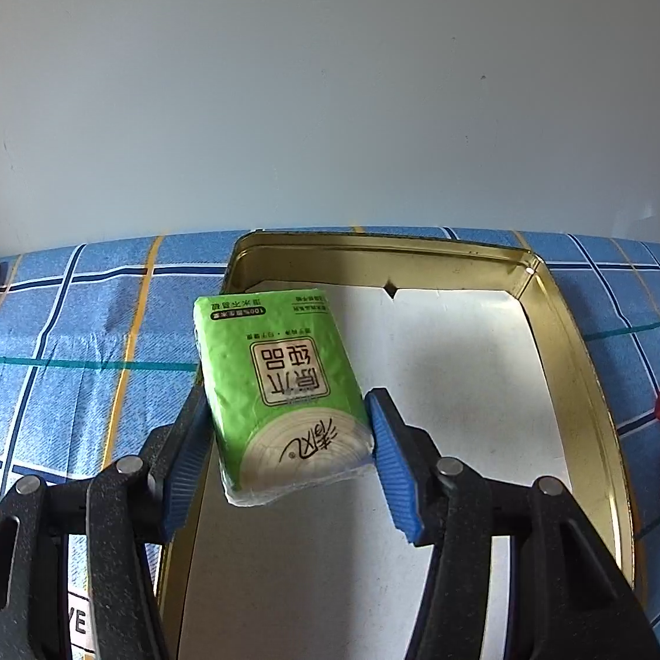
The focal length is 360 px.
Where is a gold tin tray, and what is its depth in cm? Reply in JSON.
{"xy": [290, 257], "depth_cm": 21.8}
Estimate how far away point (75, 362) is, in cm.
20.6
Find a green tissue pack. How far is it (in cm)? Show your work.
Pixel: (281, 386)
Edges: (210, 404), (354, 377)
Size in pixels = √((354 - 210)² + (404 - 377)²) = 147 px
True size ≈ 4.1 cm
Distance from the camera = focal length · true size / size in pixels = 360 · 4.1 / 147 = 10.0 cm
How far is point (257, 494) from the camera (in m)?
0.08
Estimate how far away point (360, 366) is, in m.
0.20
